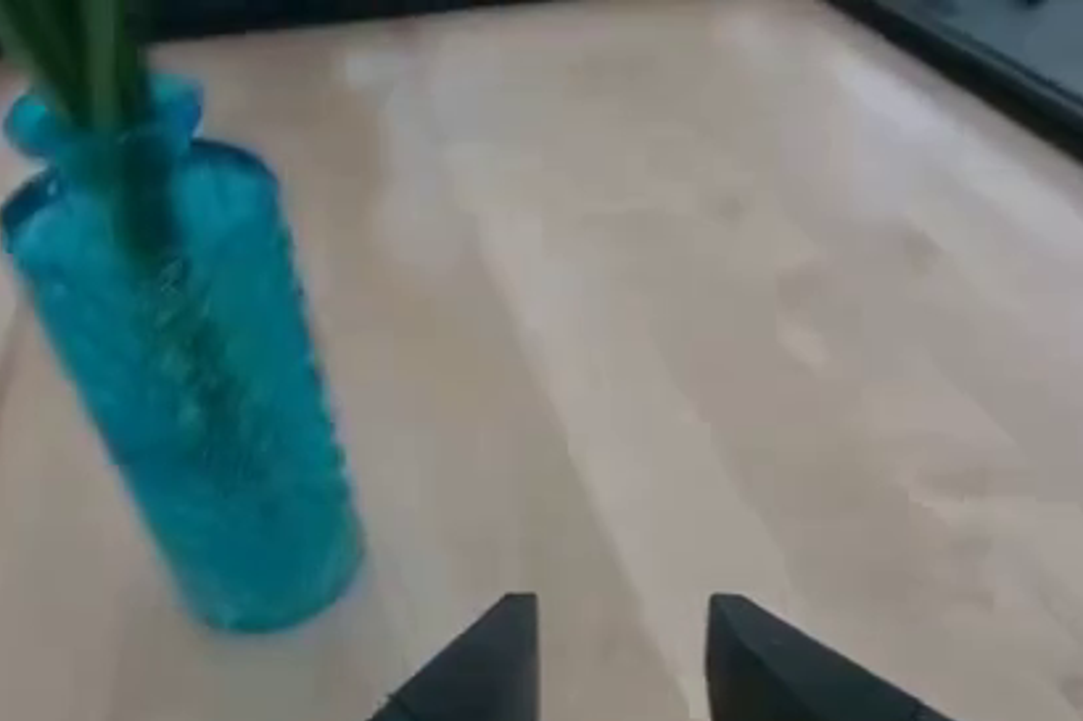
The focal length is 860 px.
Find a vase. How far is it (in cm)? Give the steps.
Position in the image: (146, 228)
Edge pixels: (75, 380), (306, 325)
Span in the image = sqrt((306 - 75)^2 + (380 - 325)^2) = 237 px
True span: about 4.9 cm
Depth = focal length * true span / span in the image = 860 * 4.9 / 237 = 17.8 cm
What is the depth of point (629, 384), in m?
0.30
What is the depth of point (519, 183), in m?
0.41
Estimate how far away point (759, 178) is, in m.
0.41
